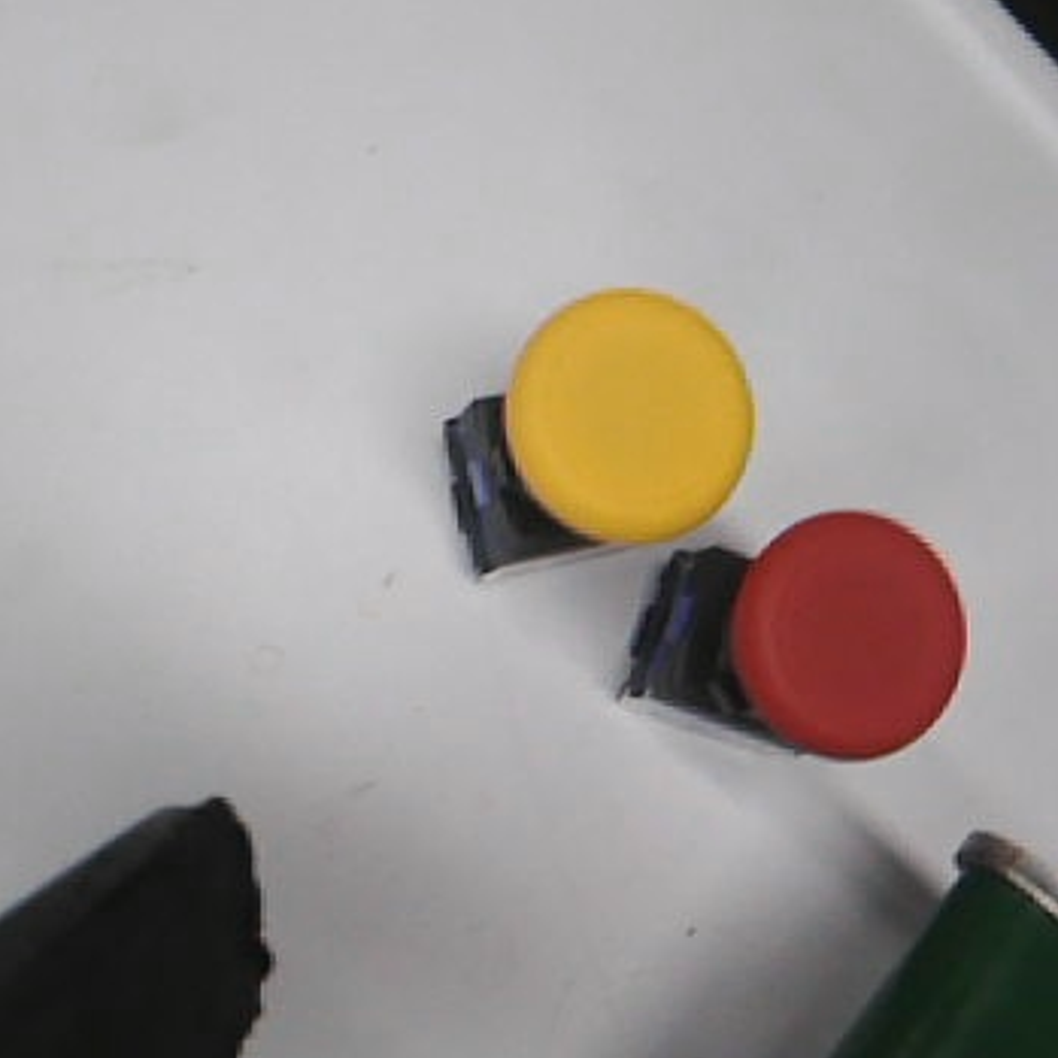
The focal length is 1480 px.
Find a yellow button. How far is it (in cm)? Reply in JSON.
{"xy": [632, 407], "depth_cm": 22.1}
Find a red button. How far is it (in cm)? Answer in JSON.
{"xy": [847, 635], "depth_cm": 22.7}
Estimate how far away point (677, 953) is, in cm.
28.6
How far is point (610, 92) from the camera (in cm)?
30.6
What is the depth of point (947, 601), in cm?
23.3
